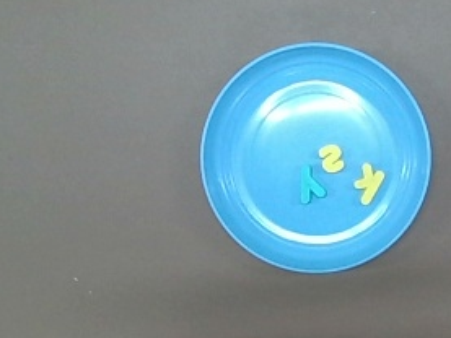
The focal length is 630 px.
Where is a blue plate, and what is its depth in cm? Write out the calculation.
Pixel: (315, 147)
Opposite edges: (202, 157), (430, 157)
Span in the image = 430 − 202 = 228 px
Actual span ≈ 19.6 cm
Depth = focal length × actual span ÷ span in the image = 630 × 19.6 ÷ 228 = 54.2 cm
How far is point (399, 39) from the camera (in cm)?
55.4
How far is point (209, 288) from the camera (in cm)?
58.2
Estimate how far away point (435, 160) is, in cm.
56.4
